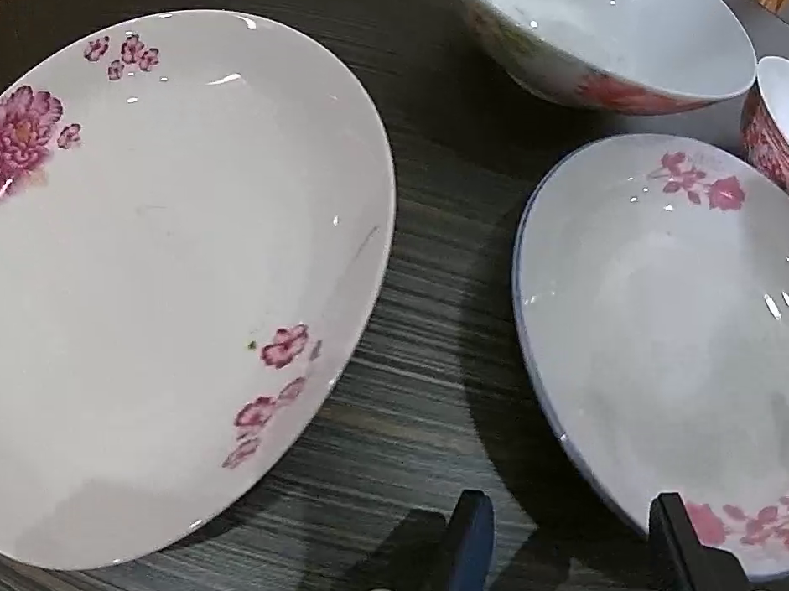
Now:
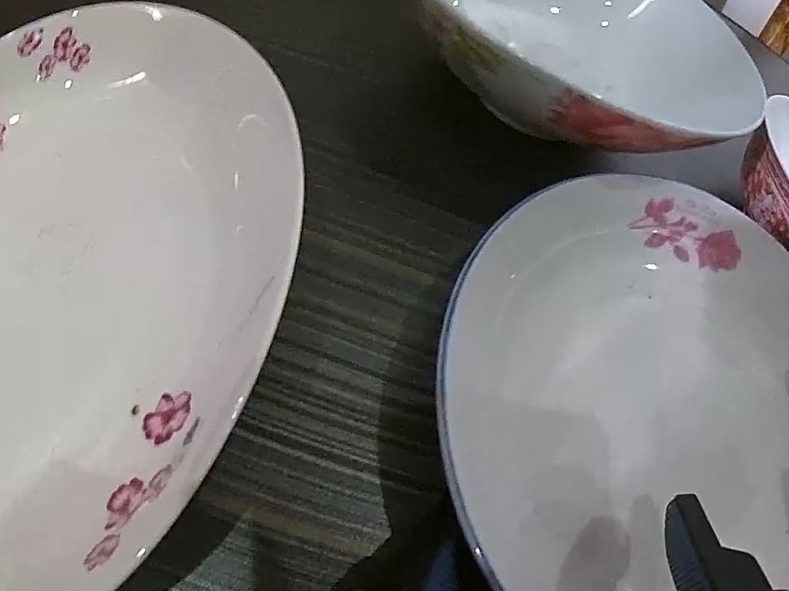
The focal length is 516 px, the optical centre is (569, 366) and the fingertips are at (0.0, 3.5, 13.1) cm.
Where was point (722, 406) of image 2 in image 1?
[734, 329]
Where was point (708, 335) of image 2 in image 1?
[721, 266]
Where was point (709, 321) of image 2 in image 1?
[721, 254]
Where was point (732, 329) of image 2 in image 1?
[740, 260]
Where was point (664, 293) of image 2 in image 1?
[681, 231]
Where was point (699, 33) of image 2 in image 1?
[697, 8]
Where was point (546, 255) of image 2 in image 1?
[584, 203]
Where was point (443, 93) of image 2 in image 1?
[479, 71]
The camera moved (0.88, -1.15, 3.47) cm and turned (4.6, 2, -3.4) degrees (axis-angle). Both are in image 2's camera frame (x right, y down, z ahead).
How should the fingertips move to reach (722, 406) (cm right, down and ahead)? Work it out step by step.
Match in image 1: (734, 329)
Lens distortion: too large to triangulate
Depth by eye ≈ 17.0 cm
Right of the camera ≈ 5.2 cm
Down from the camera ≈ 1.4 cm
Offset = (right, down, depth) - fingertips = (5.2, 1.4, 17.0) - (0.0, 3.5, 13.1) = (5.2, -2.1, 3.9) cm
Would closing now pinch that exact spot? no
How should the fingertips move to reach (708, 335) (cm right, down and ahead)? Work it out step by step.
Match in image 1: (721, 266)
Lens distortion: too large to triangulate
Depth by eye ≈ 17.6 cm
Right of the camera ≈ 4.9 cm
Down from the camera ≈ -1.1 cm
Offset = (right, down, depth) - fingertips = (4.9, -1.1, 17.6) - (0.0, 3.5, 13.1) = (4.9, -4.6, 4.5) cm
Would closing now pinch that exact spot? no
